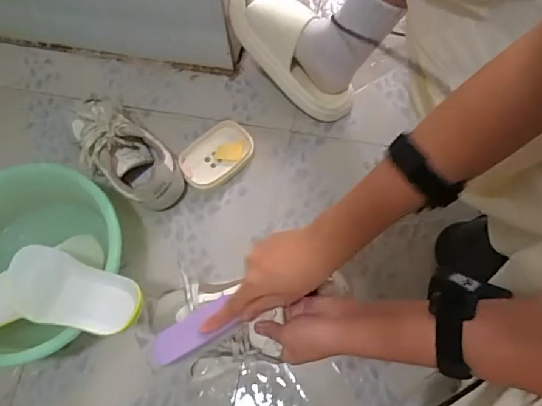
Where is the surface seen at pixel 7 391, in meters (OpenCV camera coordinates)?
(-0.361, 0.258, 0.616)

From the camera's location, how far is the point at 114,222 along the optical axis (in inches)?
23.17

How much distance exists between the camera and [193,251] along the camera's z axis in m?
0.67

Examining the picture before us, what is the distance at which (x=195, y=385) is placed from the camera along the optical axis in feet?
1.97

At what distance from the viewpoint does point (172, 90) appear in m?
0.77

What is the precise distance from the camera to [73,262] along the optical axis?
567 mm

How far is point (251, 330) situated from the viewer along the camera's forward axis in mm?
494

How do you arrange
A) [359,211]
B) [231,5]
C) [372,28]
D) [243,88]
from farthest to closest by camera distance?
1. [243,88]
2. [231,5]
3. [372,28]
4. [359,211]

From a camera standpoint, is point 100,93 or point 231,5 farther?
point 100,93

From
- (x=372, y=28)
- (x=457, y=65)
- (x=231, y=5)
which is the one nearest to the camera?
(x=457, y=65)

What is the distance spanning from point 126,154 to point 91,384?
323mm

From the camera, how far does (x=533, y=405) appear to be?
1.077 feet

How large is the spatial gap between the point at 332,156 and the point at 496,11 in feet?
1.09

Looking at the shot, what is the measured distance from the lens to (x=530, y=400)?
1.095 feet

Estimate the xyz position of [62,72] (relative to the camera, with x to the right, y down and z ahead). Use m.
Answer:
(-0.362, -0.227, 0.782)

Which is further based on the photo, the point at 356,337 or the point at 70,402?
the point at 70,402

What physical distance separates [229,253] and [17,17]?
519 mm

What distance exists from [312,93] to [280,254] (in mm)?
360

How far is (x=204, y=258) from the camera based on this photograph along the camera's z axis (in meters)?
0.67

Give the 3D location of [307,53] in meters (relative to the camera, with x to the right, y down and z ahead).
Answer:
(0.053, -0.219, 0.659)

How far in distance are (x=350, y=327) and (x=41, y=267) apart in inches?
15.78

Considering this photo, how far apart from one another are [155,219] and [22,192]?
0.605ft

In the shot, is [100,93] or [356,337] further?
[100,93]
